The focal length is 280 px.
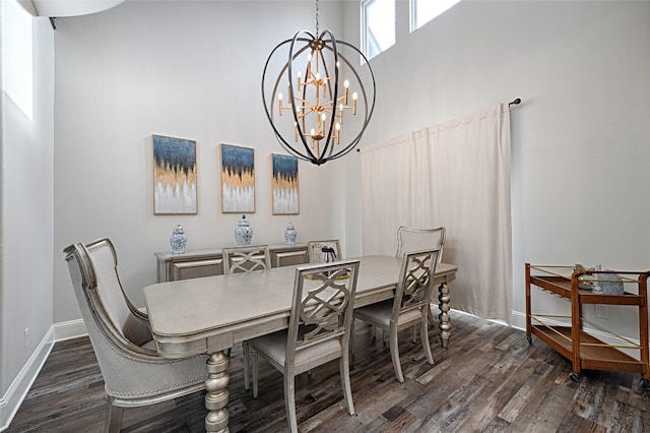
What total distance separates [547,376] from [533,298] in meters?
1.00

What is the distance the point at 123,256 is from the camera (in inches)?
120

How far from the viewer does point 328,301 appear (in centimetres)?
160

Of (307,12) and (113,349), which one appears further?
(307,12)

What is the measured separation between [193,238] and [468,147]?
346 cm

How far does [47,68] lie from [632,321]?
17.8 ft

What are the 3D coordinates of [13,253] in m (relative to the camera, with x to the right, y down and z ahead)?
(-2.02, 0.24, 1.81)

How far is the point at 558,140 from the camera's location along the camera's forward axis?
103 inches

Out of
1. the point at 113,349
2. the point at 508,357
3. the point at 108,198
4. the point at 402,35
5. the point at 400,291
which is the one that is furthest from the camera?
the point at 402,35

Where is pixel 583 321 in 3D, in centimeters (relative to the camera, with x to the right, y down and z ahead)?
(222, 90, 240)

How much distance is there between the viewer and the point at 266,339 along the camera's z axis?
171cm

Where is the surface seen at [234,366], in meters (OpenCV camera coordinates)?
(-0.74, 1.22, 2.27)

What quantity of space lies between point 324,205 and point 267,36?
2729 mm

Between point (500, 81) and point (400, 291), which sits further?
point (500, 81)

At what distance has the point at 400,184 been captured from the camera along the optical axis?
398 cm

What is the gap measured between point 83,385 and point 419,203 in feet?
12.2

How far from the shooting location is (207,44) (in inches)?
143

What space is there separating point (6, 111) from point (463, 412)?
3292mm

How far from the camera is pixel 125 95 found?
3078 millimetres

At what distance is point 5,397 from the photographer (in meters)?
1.61

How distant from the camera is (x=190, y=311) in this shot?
141 centimetres

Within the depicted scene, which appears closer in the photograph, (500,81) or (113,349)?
(113,349)

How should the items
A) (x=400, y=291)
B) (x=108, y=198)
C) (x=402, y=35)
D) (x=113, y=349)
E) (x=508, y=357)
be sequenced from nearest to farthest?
(x=113, y=349), (x=400, y=291), (x=508, y=357), (x=108, y=198), (x=402, y=35)
